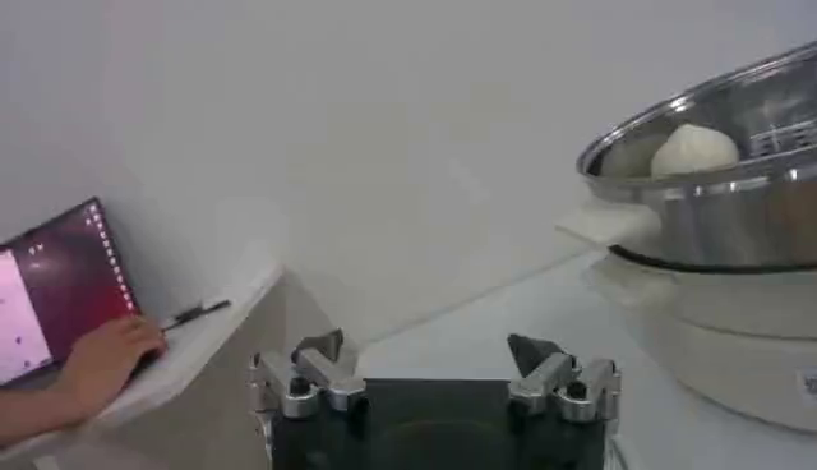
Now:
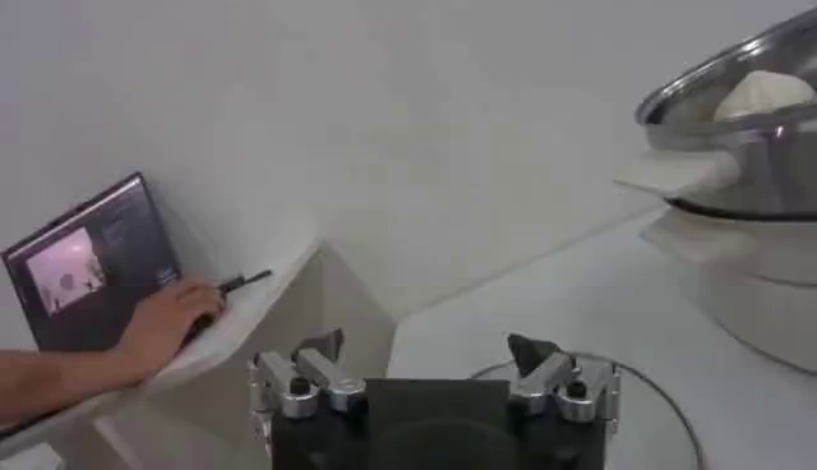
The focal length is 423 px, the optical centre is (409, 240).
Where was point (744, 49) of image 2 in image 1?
[670, 105]
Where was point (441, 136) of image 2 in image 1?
[402, 169]
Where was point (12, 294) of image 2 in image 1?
out of view
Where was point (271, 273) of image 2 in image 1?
[229, 304]
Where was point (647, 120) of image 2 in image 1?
[588, 168]
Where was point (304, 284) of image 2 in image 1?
[265, 313]
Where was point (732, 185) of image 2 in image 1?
[655, 238]
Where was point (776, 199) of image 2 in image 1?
[694, 253]
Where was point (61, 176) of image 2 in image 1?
[11, 200]
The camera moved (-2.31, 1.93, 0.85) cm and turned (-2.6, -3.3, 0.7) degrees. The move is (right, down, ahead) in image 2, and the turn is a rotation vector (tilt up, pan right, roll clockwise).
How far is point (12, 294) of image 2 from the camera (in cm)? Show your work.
Same point in image 1: out of view, so can't triangulate
Depth ≈ 82.2 cm
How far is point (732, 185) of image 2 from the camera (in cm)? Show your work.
Same point in image 1: (655, 238)
Lens distortion: small
Corrected for the turn = (655, 238) rotated by (2.6, 3.3, -0.7) degrees = (689, 215)
Parallax in x = 689 − 732 = -43 px
Pixels from centre = 689 − 409 = 280 px
Depth = (focal length × move right − pixels from centre × move ahead) / parallax = (423 × (-2.31) − 280 × 0.85) / (-43) = (-977.13 − 238) / (-43) = -1215.13 / (-43) = 28.3 cm
